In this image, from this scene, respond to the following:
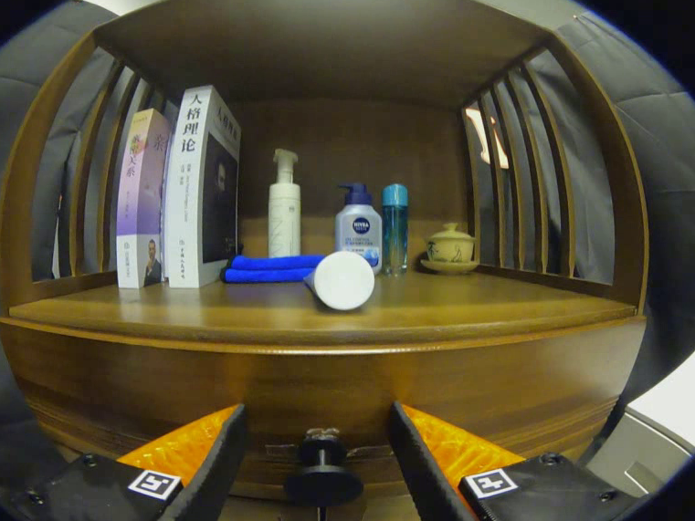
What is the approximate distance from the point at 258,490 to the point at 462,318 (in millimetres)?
174

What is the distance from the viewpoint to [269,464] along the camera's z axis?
128 millimetres

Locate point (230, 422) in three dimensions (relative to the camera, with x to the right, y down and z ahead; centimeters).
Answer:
(-5.1, 8.2, 10.7)

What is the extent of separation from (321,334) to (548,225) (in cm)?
33.1

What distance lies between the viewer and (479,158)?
0.469m

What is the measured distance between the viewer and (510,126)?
0.355 m

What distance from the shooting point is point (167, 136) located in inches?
11.74

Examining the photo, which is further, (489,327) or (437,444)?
(489,327)

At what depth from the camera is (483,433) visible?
14.2 cm

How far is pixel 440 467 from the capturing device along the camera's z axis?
75mm

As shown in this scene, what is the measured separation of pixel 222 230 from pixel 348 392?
295 mm

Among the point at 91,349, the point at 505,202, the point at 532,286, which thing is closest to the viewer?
the point at 91,349

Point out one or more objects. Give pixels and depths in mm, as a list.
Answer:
- white tube [342, 280]: 174 mm
- lidded ceramic cup [449, 248]: 403 mm
- dark round knob [323, 476]: 94 mm
- folded blue cloth [271, 265]: 317 mm
- white pump bottle [284, 206]: 376 mm
- blue-capped pump bottle [357, 224]: 380 mm

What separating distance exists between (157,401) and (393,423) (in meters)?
0.129

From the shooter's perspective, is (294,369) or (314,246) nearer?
(294,369)

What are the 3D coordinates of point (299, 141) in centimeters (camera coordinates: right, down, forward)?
(-7.8, -23.7, 47.6)

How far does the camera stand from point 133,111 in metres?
0.291

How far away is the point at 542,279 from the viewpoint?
12.04 inches
